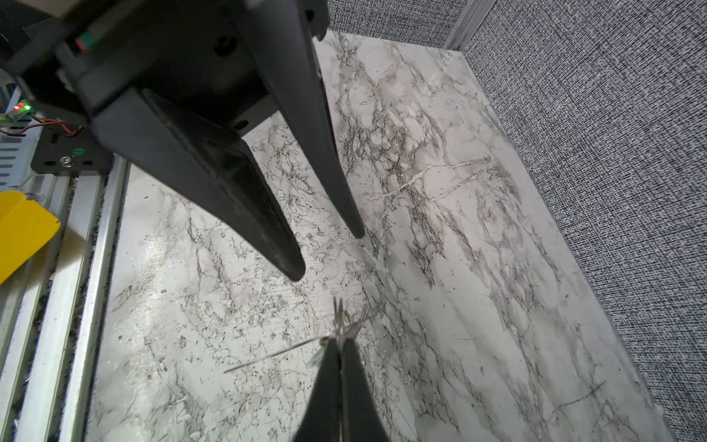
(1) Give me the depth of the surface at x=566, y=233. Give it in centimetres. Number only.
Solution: 49.8
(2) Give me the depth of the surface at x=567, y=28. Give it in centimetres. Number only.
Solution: 48.3
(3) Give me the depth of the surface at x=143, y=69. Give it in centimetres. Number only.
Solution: 7.2
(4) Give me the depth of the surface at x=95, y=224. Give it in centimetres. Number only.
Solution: 28.7
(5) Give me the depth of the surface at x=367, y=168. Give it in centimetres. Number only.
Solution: 41.9
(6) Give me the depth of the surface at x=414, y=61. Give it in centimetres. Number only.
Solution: 59.7
